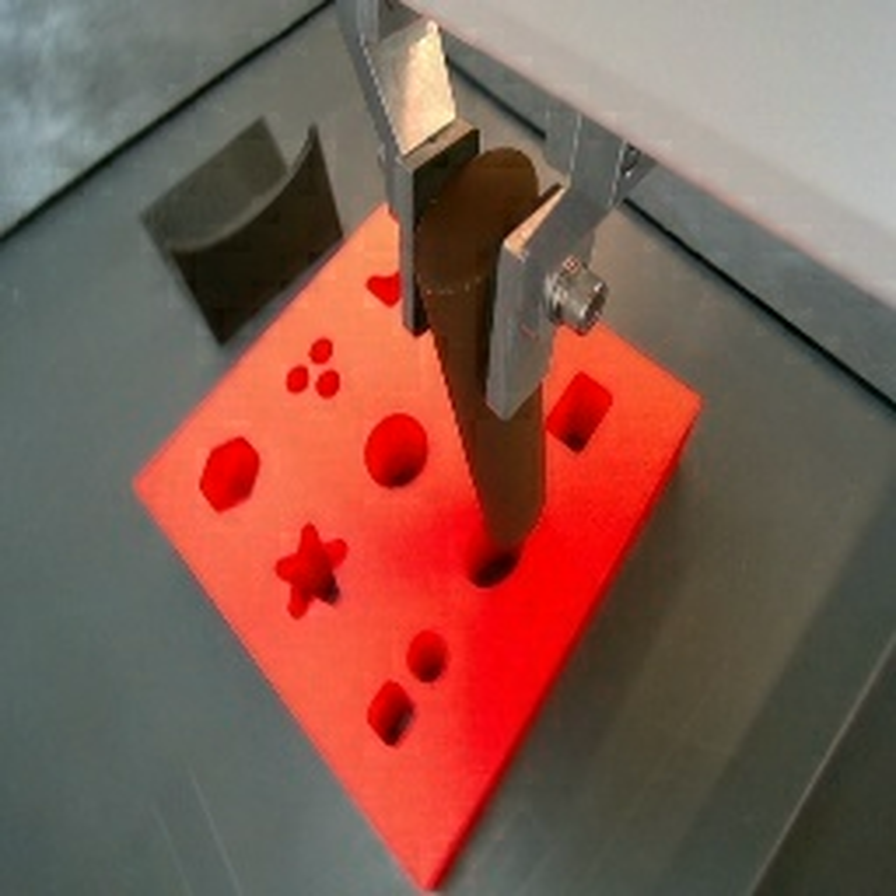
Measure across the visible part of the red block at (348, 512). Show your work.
Actual size ~ 23.4 cm
Edge pixels: (191, 421), (575, 643)
Size in pixels = sqrt((575 - 191)**2 + (643 - 421)**2) = 444 px
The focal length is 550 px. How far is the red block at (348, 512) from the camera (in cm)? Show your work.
Distance from the camera = focal length * actual size / size in pixels = 550 * 23.4 / 444 = 29.0 cm
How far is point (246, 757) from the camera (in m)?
0.293
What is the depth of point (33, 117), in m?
0.482
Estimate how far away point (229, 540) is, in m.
0.289
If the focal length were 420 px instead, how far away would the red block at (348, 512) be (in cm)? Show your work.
Distance from the camera = focal length * actual size / size in pixels = 420 * 23.4 / 444 = 22.1 cm
